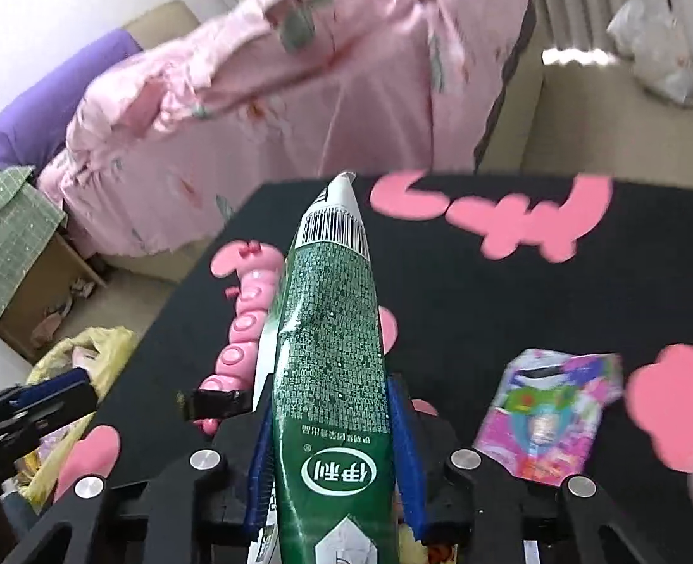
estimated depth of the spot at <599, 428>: 15 cm.
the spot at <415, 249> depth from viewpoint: 28 cm.
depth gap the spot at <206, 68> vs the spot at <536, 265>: 24 cm.
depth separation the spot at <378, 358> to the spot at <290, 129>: 37 cm.
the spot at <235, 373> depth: 22 cm.
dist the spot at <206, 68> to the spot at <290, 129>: 17 cm.
